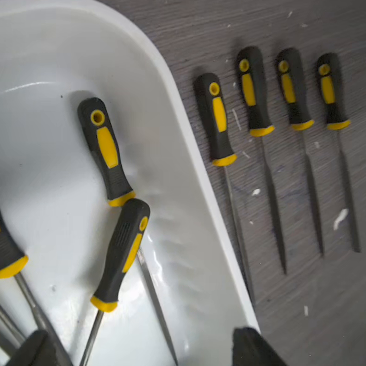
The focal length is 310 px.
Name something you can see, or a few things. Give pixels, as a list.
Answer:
- shallow white plastic storage box [166, 63]

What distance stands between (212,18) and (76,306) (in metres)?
0.205

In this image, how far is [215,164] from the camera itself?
22.7 centimetres

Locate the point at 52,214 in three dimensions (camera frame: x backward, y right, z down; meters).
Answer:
(-0.164, -0.073, 0.017)

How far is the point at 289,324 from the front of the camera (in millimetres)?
286

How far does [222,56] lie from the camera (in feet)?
0.773

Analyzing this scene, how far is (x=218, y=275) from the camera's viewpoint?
0.164m

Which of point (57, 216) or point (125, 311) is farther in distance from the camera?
point (125, 311)

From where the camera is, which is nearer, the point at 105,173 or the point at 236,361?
the point at 236,361

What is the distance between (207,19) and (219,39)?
0.016 m

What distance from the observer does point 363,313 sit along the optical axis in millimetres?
346

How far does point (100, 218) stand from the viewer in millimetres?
179

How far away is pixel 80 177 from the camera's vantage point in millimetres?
172

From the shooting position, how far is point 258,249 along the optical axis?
26.4 centimetres

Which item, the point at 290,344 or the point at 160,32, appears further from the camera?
the point at 290,344

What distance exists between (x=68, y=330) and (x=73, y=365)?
20 mm

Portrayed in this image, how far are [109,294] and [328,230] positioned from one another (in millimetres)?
225

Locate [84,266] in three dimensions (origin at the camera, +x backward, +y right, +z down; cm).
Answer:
(-17.6, -5.8, 4.6)
